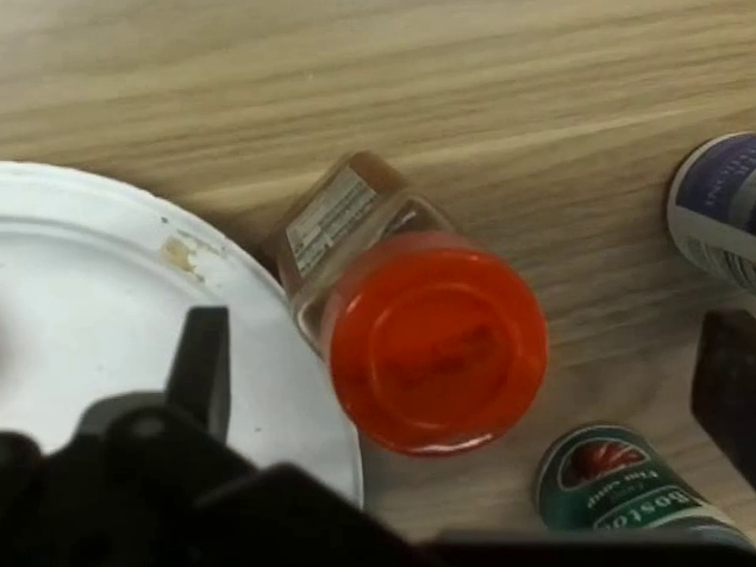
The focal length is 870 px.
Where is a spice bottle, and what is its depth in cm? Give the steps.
Position in the image: (417, 312)
Opposite edges: (333, 384), (473, 244)
Apparent span = √((473 − 333)² + (384 − 244)²) = 198 px
True span ≈ 3.8 cm
Depth = focal length × true span ÷ apparent span = 870 × 3.8 ÷ 198 = 16.7 cm
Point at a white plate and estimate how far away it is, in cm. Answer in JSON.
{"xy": [73, 262], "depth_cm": 26.2}
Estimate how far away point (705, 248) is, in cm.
26.0
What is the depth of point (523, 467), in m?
0.30
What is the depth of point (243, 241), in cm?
27.2
